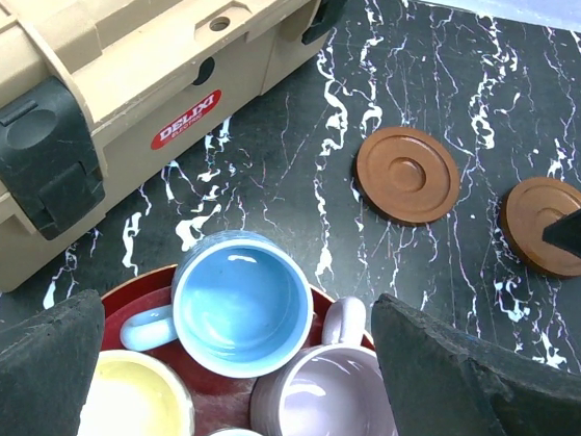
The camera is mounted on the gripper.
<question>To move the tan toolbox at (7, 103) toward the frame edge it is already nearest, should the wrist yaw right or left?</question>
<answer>right</answer>
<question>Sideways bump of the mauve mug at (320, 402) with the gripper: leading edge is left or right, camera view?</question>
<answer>right</answer>
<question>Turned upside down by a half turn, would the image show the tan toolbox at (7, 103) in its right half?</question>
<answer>yes</answer>
